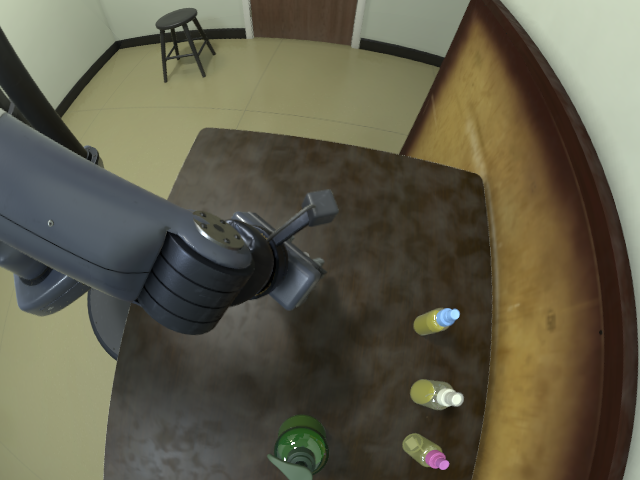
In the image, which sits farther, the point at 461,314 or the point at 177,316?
the point at 461,314

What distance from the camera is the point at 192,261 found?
0.15 m

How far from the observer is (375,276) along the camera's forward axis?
449 millimetres

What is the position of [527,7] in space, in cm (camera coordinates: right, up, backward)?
(47.6, 53.3, -39.9)

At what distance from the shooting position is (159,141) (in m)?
1.47

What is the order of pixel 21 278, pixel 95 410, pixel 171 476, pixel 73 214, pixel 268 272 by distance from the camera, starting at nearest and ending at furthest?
pixel 73 214 < pixel 268 272 < pixel 171 476 < pixel 21 278 < pixel 95 410

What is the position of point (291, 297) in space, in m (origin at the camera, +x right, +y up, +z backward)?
(-0.028, -0.056, -0.279)

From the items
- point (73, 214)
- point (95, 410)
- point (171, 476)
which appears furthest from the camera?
point (95, 410)

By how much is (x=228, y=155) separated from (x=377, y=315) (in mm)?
392

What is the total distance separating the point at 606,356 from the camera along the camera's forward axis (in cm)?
19.3

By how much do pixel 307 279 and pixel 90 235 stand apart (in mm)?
193

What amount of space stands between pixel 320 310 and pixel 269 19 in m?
2.26

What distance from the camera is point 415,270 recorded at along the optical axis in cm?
45.5

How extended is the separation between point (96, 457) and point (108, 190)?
1.54 meters

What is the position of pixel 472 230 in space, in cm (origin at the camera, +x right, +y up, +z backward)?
(28.1, 1.7, -49.0)

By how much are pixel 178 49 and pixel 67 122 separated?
109.0cm

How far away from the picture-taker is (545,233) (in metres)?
0.35

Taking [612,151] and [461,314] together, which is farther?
[461,314]

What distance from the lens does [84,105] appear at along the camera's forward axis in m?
1.63

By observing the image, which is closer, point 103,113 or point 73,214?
point 73,214

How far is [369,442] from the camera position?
34.9 cm

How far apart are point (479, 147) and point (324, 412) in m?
0.62

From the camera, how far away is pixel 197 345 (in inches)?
15.43
